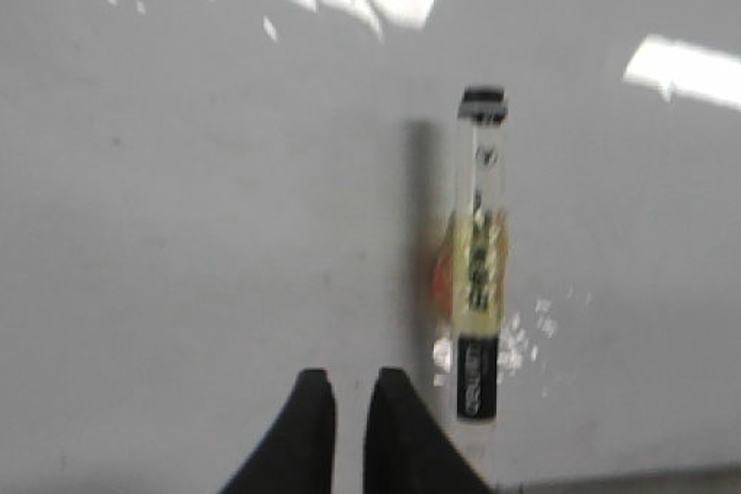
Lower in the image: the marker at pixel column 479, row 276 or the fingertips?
The fingertips
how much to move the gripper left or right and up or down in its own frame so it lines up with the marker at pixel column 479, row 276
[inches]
Right 1.6 inches, then down 0.9 inches
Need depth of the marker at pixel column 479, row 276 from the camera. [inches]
8.6 inches
